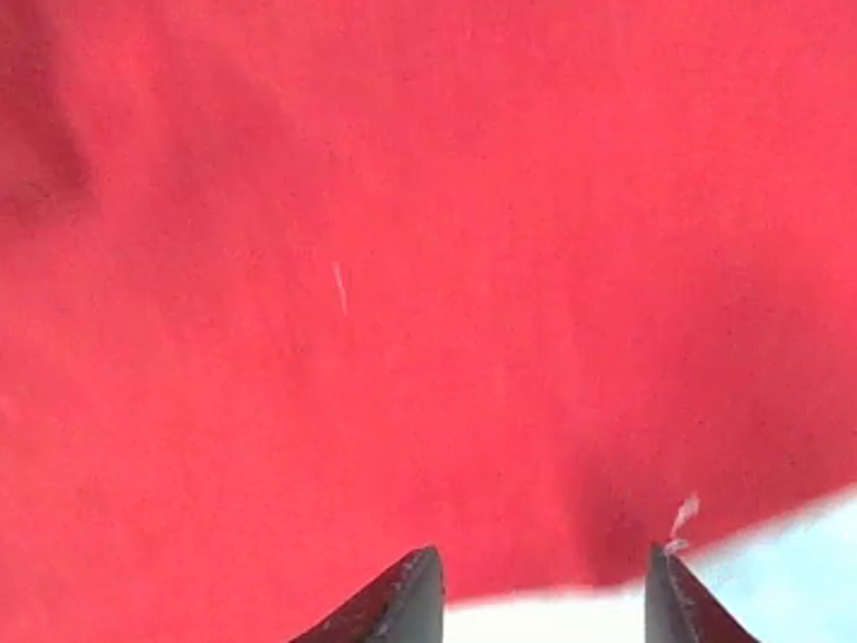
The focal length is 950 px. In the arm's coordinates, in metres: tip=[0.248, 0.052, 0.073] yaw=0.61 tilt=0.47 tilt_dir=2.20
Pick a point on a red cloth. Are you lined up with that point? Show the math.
Red cloth: at (261, 237)
Going straight down, the gripper lands at: (553, 444)
Offset right in the image ~ -0.055 m
Offset up in the image ~ 0.043 m
Image right, in the arm's axes = (cos(yaw), sin(yaw)) = (cos(0.61), sin(0.61)) = (0.820, 0.573)
Image up, in the arm's axes = (-sin(yaw), cos(yaw)) = (-0.573, 0.820)
Move = offset right * image right + offset up * image up = -0.055 * (0.820, 0.573) + 0.043 * (-0.573, 0.820) = (-0.070, 0.004) m
Target = tip + move = (0.248, 0.052) + (-0.070, 0.004) = (0.178, 0.056) m
Length of the move = sqrt((-0.070)**2 + 0.004**2) = 0.070 m
Lined up (within 0.02 m)? 0.070 >= 0.02, so no
